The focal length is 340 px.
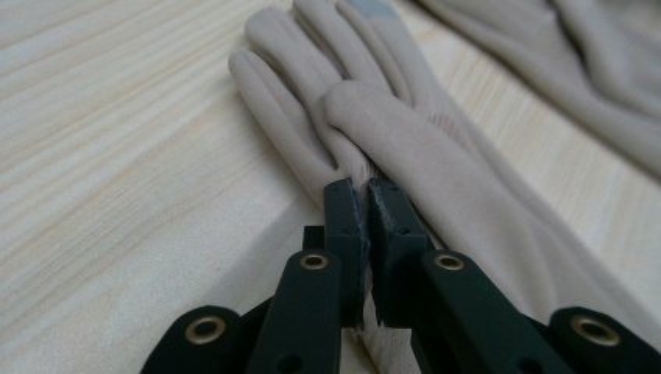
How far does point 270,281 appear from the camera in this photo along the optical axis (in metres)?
0.109

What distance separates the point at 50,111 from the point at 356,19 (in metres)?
0.125

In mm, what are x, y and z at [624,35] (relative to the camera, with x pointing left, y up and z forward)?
(-161, 83, 184)

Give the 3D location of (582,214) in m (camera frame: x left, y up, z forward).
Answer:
(-0.103, -0.011, 0.138)

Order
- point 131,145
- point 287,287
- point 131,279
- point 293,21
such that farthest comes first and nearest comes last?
1. point 293,21
2. point 131,145
3. point 131,279
4. point 287,287

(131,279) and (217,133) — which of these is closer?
(131,279)

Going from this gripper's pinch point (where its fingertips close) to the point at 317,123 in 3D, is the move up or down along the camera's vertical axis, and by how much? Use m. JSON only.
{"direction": "up", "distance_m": 0.029}

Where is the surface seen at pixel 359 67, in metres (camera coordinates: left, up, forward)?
(-0.011, 0.046, 0.131)

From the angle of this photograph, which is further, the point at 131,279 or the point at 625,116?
the point at 625,116

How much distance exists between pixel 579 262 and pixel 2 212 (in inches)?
7.16

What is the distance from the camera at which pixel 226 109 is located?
13.6cm

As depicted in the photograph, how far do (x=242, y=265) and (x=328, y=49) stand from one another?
93 mm

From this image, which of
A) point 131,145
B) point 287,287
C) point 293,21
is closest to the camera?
point 287,287

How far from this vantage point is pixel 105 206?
0.367 feet

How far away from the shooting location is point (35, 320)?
9.5cm

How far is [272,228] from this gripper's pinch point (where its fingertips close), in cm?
3.1

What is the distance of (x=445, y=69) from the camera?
0.165 m

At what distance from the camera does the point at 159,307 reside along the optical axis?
101 mm

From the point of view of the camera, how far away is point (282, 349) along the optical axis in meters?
0.050

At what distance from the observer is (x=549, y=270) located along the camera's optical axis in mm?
98

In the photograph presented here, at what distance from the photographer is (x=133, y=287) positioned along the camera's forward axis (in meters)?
0.102

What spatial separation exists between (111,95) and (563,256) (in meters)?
0.169

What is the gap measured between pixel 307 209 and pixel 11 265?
9.0 centimetres

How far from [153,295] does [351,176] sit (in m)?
0.070

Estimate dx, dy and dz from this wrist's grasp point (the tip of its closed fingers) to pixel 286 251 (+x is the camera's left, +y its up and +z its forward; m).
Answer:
(0.025, -0.014, 0.000)

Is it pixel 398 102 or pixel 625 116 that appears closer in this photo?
pixel 398 102

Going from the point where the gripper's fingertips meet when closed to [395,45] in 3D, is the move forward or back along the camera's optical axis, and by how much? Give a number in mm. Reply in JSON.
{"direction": "forward", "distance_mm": 28}
